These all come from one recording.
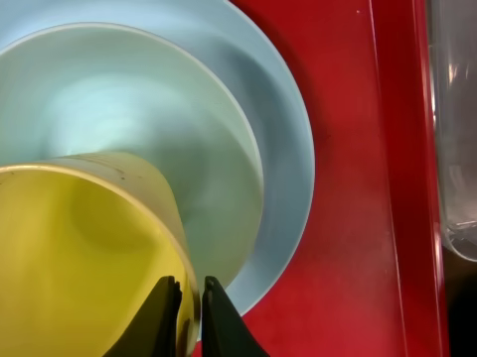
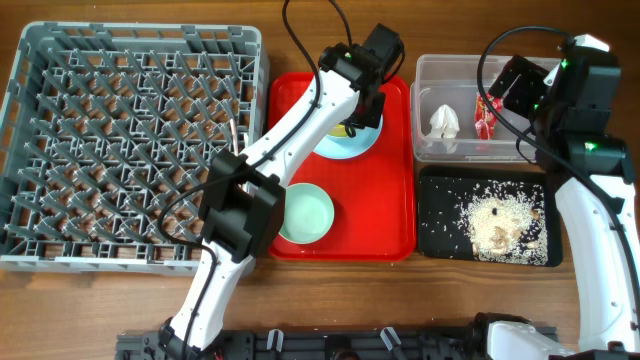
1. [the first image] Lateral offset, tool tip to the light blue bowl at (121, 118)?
left by 34 mm
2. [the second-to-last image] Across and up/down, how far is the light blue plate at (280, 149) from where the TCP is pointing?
right by 44 mm and up by 17 mm
